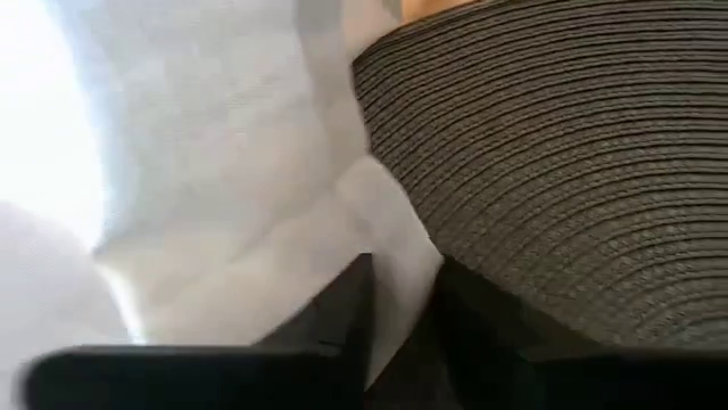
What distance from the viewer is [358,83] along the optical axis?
12.8 cm

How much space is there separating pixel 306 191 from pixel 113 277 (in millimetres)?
65

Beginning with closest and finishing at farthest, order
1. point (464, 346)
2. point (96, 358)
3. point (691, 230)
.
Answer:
1. point (96, 358)
2. point (464, 346)
3. point (691, 230)

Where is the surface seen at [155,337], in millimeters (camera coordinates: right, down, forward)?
(-63, 38, 109)

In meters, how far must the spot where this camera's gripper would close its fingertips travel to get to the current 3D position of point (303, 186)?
0.04

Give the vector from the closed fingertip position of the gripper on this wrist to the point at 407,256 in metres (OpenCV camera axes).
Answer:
(0.001, -0.006, -0.007)

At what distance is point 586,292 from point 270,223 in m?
0.10

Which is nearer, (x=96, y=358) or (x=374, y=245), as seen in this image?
(x=96, y=358)

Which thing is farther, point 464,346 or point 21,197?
point 21,197

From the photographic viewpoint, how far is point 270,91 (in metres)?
0.12

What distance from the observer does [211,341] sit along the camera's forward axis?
107 millimetres

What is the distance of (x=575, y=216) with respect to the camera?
0.364ft

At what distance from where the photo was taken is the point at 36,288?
10.7cm

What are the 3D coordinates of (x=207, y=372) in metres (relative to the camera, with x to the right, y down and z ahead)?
(-0.015, 0.016, 0.035)

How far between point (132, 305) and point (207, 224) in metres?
0.03

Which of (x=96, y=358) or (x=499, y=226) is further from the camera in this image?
(x=499, y=226)

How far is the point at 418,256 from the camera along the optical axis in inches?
4.01

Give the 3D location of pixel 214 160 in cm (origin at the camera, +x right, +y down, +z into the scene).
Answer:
(-4.9, -1.6, 11.7)

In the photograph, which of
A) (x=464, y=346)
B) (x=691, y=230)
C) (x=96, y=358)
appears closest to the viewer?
(x=96, y=358)

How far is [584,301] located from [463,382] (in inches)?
1.88

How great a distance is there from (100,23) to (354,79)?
83 millimetres

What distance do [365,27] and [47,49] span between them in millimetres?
104

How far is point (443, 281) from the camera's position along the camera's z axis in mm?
92

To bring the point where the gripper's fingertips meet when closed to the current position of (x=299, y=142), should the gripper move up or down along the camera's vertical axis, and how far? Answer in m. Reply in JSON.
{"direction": "up", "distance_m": 0.040}

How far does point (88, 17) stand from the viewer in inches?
4.60

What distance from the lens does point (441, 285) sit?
9.3 cm

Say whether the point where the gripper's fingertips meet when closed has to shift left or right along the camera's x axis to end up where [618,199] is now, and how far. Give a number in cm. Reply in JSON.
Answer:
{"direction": "right", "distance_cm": 6.7}
